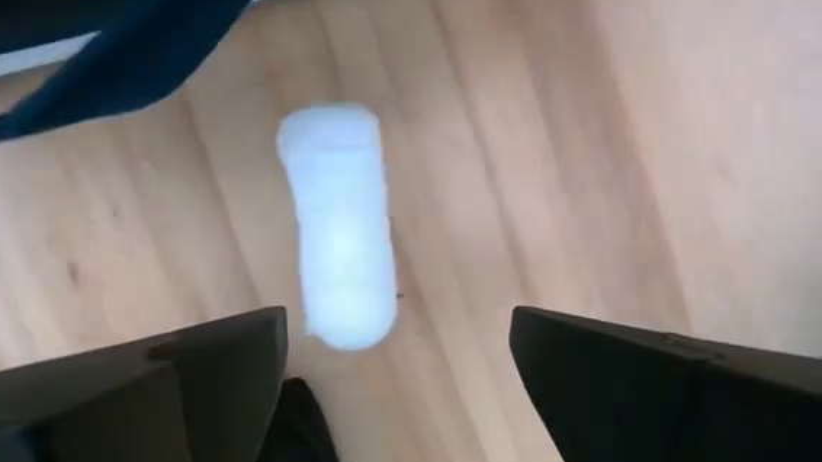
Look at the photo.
[INFO] camera range to the white roll at (x=330, y=146) (cm): 14.7
[INFO] true length of the white roll at (x=330, y=146) (cm): 8.1
[INFO] the white roll at (x=330, y=146) physical width (cm): 3.0
